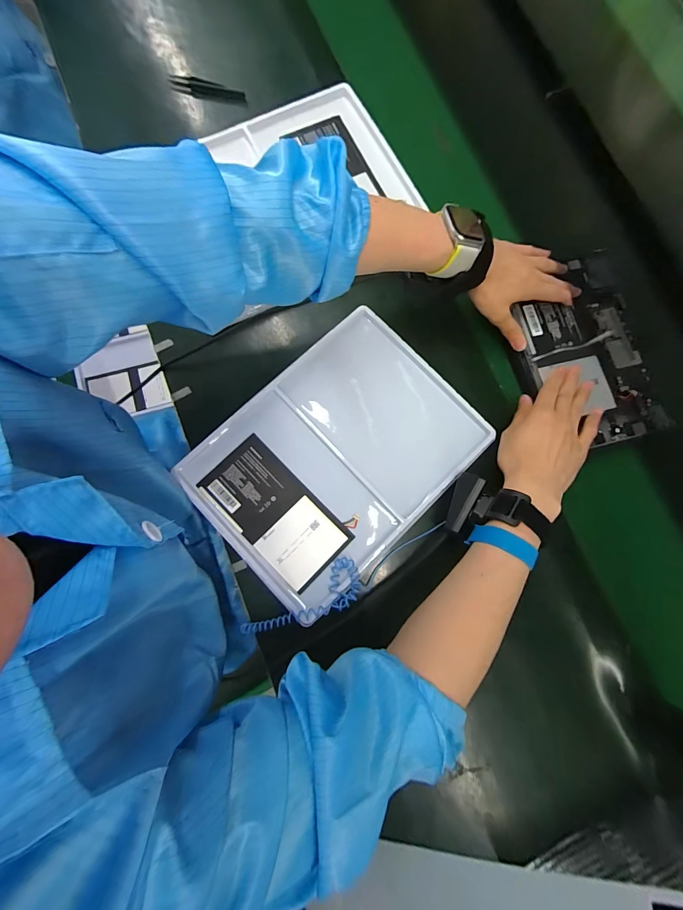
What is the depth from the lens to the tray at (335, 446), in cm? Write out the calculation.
Edge pixels: (237, 552), (439, 375)
Actual span across the view ≈ 32.4 cm
Apparent span = sqrt((439 - 237)^2 + (552 - 375)^2) = 269 px
Focal length ≈ 330 px
Distance from the camera = focal length * actual span / apparent span = 330 * 32.4 / 269 = 39.7 cm
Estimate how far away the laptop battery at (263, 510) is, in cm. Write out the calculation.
Edge pixels: (222, 459), (324, 569)
Actual span across the view ≈ 17.4 cm
Apparent span = sqrt((324 - 222)^2 + (569 - 459)^2) = 150 px
Distance from the camera = focal length * actual span / apparent span = 330 * 17.4 / 150 = 38.3 cm
